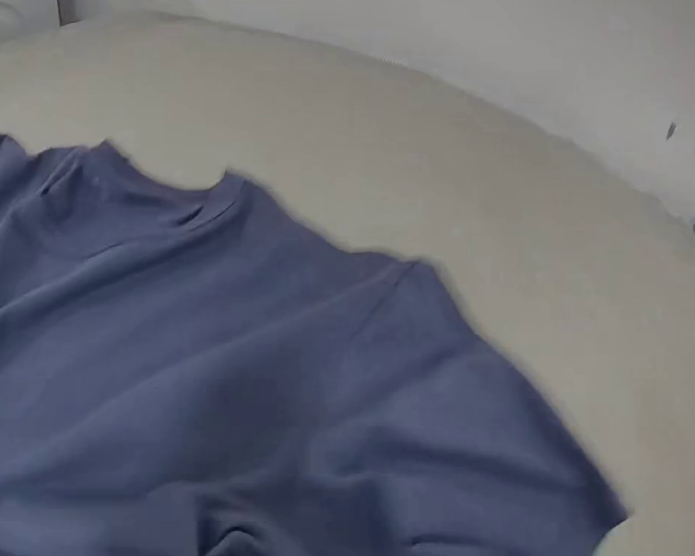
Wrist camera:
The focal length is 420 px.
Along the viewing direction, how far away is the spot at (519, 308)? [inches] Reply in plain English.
Seen from the camera, the spot at (519, 308) lies at a depth of 14.6 inches.

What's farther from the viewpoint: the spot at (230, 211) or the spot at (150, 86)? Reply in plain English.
Of the spot at (230, 211) and the spot at (150, 86), the camera is farther from the spot at (150, 86).

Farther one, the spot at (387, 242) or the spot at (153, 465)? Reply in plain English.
When the spot at (387, 242) and the spot at (153, 465) are compared by camera distance, the farther is the spot at (387, 242).

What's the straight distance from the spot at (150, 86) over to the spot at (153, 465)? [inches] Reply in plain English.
The distance from the spot at (150, 86) to the spot at (153, 465) is 18.2 inches.

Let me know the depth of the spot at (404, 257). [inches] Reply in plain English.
The spot at (404, 257) lies at roughly 13.6 inches from the camera.

